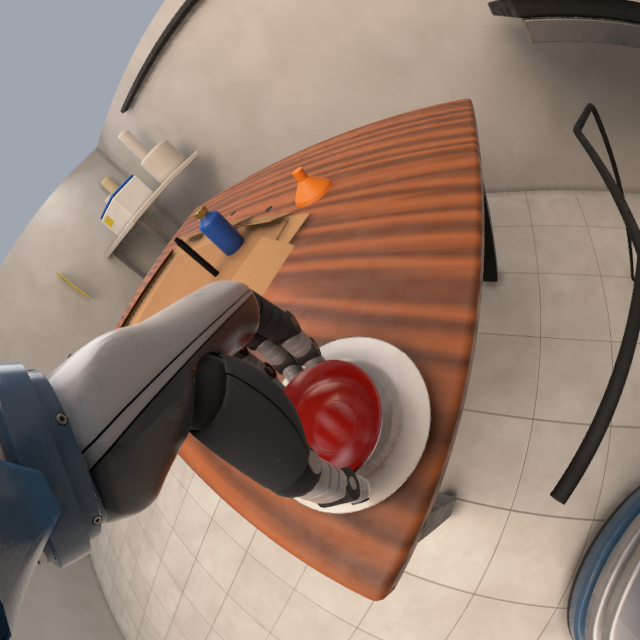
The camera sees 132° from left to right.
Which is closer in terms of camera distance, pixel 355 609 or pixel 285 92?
pixel 355 609

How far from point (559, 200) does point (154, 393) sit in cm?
168.2

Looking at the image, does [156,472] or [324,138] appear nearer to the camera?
[156,472]

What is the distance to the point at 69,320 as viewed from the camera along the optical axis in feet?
6.474

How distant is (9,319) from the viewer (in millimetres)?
1437

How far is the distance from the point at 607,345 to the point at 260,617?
1735 millimetres

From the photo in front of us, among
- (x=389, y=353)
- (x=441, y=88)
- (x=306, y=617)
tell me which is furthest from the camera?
(x=441, y=88)

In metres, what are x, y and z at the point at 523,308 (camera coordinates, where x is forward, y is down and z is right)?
(0.874, -0.044, 0.784)

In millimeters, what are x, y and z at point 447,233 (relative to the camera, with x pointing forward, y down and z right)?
(315, -109, 161)

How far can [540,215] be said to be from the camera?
3.273 ft

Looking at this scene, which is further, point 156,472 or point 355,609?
point 355,609

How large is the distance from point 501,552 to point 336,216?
1022 millimetres

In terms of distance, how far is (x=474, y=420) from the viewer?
2.598ft

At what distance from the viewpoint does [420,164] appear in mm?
431

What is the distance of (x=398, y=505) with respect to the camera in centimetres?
18.9

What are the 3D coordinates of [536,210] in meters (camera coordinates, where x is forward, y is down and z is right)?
(1.023, -0.549, 1.086)

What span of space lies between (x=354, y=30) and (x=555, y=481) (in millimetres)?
1868

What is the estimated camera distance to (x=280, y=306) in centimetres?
42.1

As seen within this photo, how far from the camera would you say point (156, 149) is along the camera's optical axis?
1.393m

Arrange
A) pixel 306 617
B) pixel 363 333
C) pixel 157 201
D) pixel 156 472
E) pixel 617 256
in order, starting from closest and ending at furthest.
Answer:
pixel 156 472
pixel 363 333
pixel 306 617
pixel 617 256
pixel 157 201

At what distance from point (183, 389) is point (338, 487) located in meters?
0.109

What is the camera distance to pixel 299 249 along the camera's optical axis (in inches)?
19.01

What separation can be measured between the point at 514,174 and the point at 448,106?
0.908 metres
